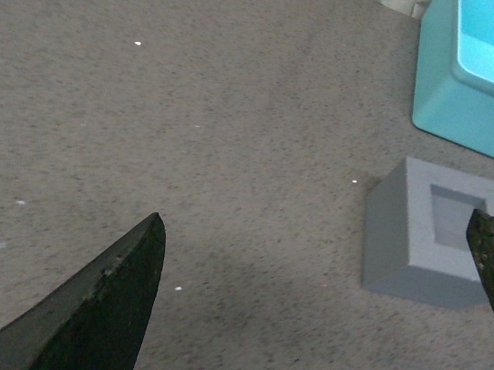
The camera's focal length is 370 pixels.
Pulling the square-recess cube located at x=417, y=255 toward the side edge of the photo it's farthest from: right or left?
left
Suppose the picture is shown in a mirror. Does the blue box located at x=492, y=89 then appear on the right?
no
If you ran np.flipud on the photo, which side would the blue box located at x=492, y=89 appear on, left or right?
right
